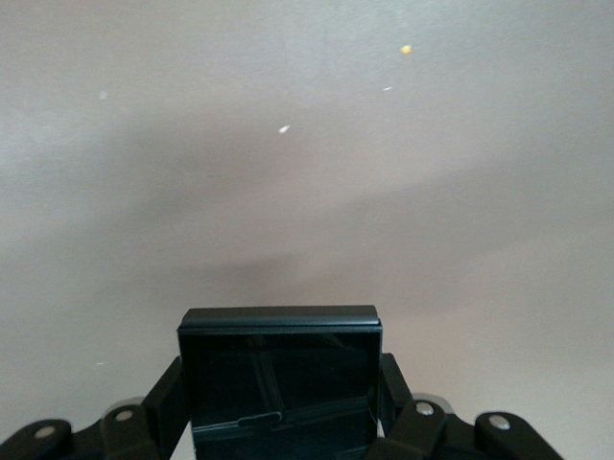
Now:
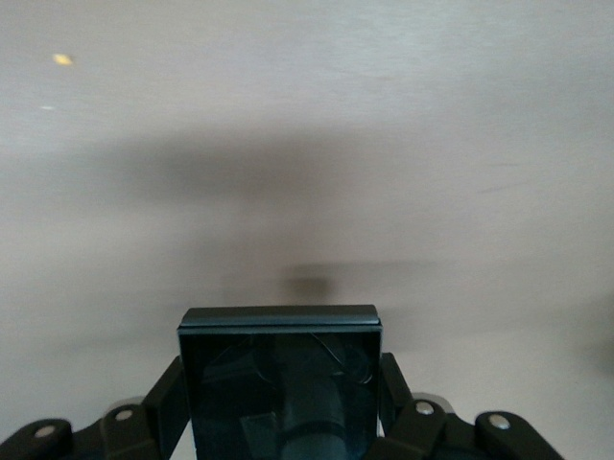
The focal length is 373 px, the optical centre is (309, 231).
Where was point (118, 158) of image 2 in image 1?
[439, 121]
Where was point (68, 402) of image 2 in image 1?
hidden
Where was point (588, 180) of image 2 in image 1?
out of view
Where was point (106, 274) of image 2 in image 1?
[418, 215]
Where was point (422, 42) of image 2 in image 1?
out of view
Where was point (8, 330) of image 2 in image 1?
[336, 273]
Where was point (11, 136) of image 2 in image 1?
[361, 115]
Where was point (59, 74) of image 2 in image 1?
[405, 61]
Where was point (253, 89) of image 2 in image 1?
[545, 53]
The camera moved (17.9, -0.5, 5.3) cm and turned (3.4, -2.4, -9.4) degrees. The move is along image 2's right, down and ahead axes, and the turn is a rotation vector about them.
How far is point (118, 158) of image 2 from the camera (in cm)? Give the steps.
Match in image 1: (439, 121)
Lens distortion: small
Without the rotation = (439, 121) rotated by (-3.4, 2.4, 9.4) degrees = (469, 167)
Shift in x = 469 − 118 = 351 px
Pixels from centre = 469 − 309 = 160 px
Depth = (focal length × move right − pixels from centre × move ahead) / shift = (373 × 17.9 − 160 × 5.3) / 351 = (6676.7 − 848) / 351 = 5828.7 / 351 = 16.6 cm
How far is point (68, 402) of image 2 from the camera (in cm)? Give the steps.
Match in image 1: hidden, so can't triangulate
Depth ≈ 20.5 cm
